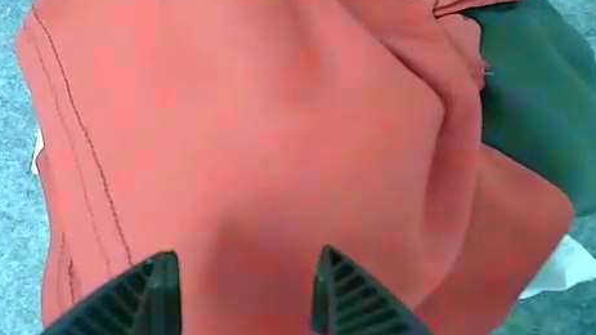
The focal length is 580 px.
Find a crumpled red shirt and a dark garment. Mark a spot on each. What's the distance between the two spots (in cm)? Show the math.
Crumpled red shirt: pixel (243, 119), depth ≈ 14.9 cm
Dark garment: pixel (540, 107), depth ≈ 19.1 cm
Difference in the image plane ≈ 9.9 cm
Depth difference = 19.1 - 14.9 = 4.2 cm
Total distance = sqrt(difference in the image plane^2 + depth difference^2) = sqrt(9.9^2 + 4.2^2) = 10.8 cm
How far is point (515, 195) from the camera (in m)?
0.172
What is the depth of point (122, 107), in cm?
17.0
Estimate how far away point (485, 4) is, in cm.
20.6
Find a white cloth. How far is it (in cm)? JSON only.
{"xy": [567, 267], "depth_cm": 20.5}
